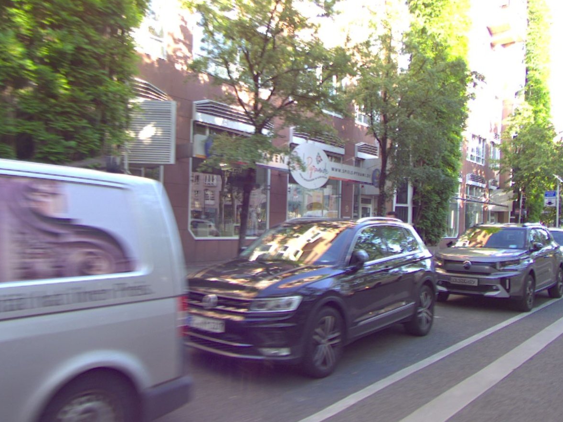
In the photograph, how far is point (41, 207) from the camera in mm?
2553

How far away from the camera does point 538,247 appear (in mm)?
10066

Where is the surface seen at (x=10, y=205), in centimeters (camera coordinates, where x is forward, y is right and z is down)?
(242, -147, -3)

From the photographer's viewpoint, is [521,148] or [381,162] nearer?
[381,162]

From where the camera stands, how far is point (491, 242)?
11.7 metres

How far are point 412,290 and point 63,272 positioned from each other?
4996 mm

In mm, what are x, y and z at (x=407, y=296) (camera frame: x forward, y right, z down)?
(6451, 1621, 1086)

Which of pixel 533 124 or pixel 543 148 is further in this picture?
pixel 533 124

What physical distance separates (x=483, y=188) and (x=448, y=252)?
29257 mm

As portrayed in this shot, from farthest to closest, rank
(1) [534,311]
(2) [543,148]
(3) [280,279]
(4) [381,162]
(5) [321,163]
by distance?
(2) [543,148] → (4) [381,162] → (5) [321,163] → (1) [534,311] → (3) [280,279]

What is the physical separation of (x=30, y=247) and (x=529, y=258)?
30.2ft

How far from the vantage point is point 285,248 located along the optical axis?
706 cm

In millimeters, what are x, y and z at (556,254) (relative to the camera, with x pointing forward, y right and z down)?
(11070, 5862, 913)

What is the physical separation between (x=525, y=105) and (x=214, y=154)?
30331mm

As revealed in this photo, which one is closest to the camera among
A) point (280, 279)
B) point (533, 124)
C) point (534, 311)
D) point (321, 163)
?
point (280, 279)

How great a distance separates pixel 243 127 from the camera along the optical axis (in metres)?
16.3

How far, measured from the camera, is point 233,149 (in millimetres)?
11669

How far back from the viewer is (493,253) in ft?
31.1

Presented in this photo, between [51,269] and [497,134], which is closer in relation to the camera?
[51,269]

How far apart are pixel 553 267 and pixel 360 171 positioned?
982 cm

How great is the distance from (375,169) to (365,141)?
8.46 feet

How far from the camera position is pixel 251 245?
21.1 ft

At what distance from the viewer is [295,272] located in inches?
193
